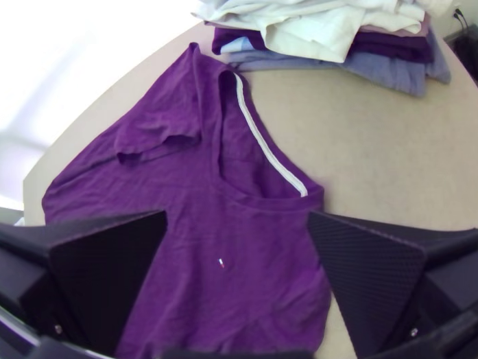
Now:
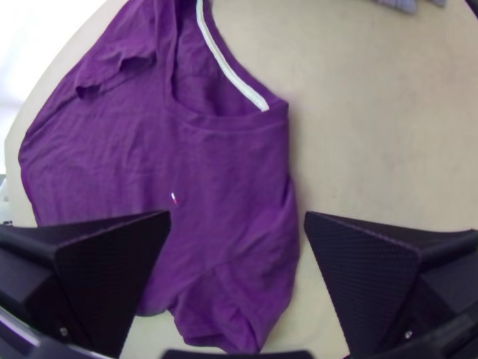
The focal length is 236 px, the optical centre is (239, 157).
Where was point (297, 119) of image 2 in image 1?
[329, 199]
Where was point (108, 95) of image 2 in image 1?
[150, 164]
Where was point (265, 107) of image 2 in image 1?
[304, 191]
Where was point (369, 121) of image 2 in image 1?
[386, 198]
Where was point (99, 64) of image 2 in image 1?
[138, 132]
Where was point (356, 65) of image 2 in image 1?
[376, 151]
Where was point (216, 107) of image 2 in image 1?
[262, 189]
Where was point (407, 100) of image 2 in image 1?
[415, 177]
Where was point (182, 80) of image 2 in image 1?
[229, 161]
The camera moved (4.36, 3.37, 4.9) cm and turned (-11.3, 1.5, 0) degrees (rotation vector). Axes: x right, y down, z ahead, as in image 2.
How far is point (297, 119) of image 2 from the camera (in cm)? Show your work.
Same point in image 1: (329, 199)
Lens distortion: too large to triangulate
Estimated depth ≈ 21.8 cm
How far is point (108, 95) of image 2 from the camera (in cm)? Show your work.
Same point in image 1: (150, 164)
Lens distortion: too large to triangulate
Estimated depth ≈ 30.5 cm
